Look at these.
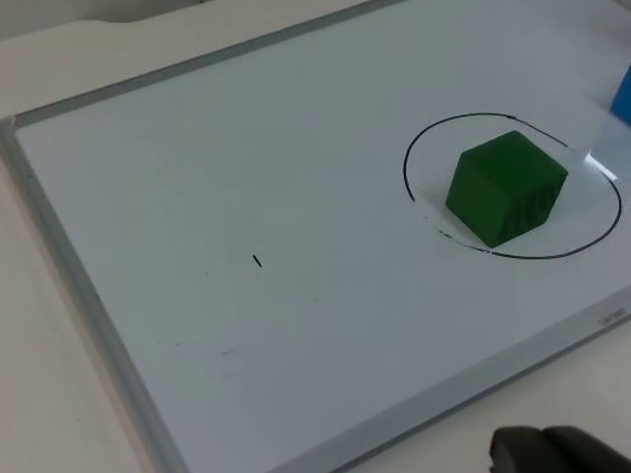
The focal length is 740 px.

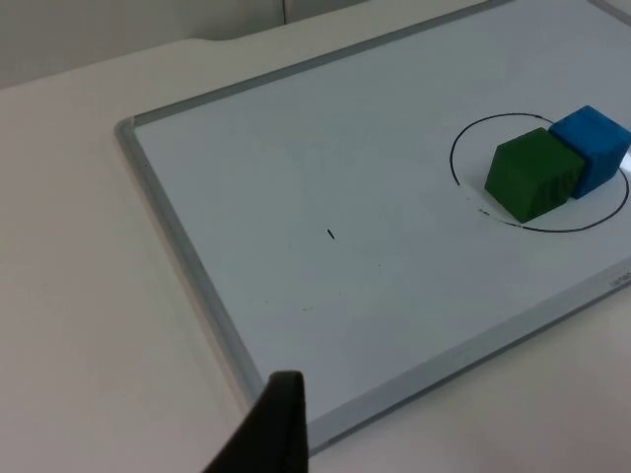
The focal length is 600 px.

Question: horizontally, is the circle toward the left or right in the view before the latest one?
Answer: right

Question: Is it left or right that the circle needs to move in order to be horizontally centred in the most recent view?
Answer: left

